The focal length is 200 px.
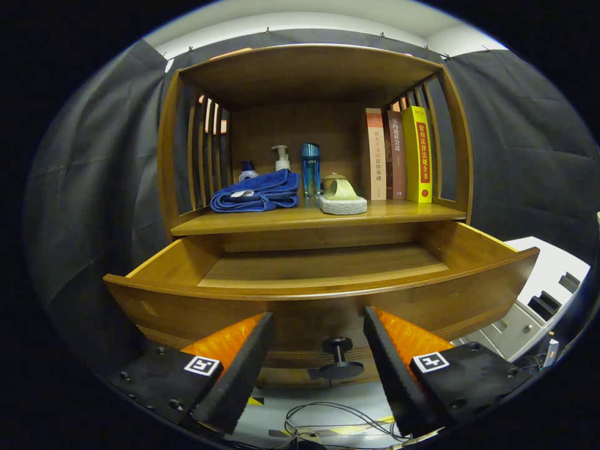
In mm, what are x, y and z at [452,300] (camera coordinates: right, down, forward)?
(132, 74, 129)

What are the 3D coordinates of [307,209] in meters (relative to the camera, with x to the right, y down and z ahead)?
(0.015, -0.036, 0.402)

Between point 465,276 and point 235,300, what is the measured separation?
0.186 metres

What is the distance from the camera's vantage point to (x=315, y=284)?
33.7 centimetres

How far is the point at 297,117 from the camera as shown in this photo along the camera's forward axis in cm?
57.2

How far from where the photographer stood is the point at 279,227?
30.1 cm

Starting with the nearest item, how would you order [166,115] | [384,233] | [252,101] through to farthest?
[166,115] < [384,233] < [252,101]

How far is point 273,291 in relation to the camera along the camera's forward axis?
0.455ft

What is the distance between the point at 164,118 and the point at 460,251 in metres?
0.606

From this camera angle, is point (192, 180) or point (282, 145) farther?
point (282, 145)

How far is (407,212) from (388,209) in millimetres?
41

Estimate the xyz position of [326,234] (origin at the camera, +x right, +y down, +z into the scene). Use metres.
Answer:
(0.058, 0.024, 0.446)

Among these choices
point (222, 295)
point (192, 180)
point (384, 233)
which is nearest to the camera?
point (222, 295)

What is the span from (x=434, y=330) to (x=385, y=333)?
97 millimetres

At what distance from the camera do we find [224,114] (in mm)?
543

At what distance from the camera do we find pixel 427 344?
7.3 centimetres

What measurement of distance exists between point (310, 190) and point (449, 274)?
19.52 inches

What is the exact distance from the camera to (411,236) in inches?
17.57

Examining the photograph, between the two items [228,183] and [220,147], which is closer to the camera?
[220,147]

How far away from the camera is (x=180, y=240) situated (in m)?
0.310

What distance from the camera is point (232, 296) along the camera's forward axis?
5.29 inches

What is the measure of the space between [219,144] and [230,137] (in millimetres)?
102
